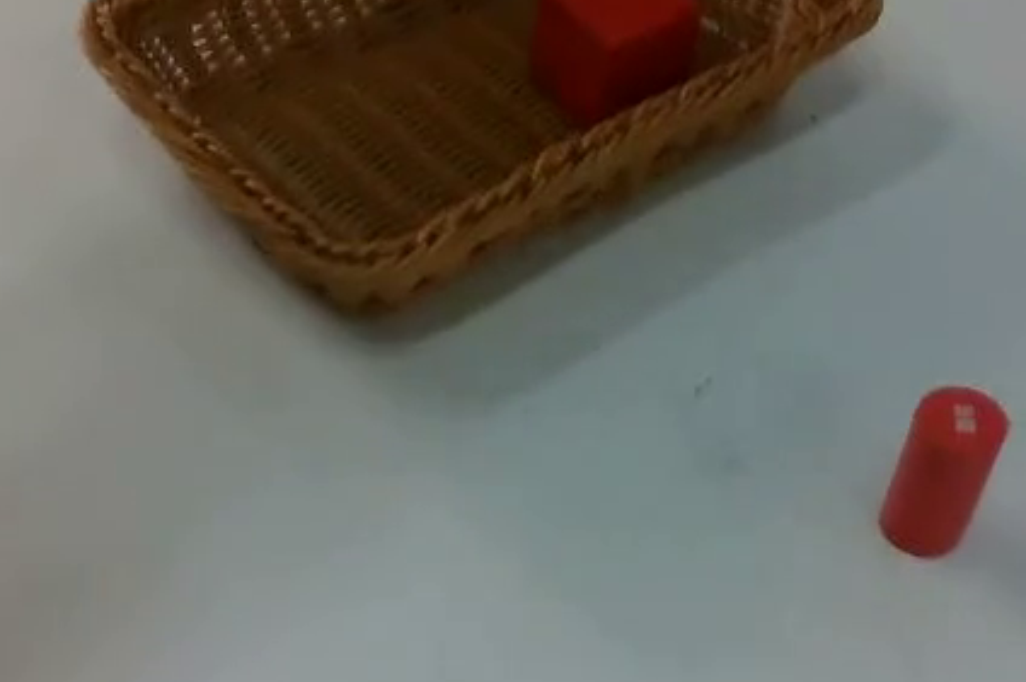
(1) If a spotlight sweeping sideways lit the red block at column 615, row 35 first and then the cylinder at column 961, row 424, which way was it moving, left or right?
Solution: right
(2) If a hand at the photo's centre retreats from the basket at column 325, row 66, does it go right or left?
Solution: right
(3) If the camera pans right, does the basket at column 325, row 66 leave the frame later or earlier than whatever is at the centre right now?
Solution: earlier
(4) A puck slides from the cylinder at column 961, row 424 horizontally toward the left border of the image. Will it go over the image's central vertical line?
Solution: yes
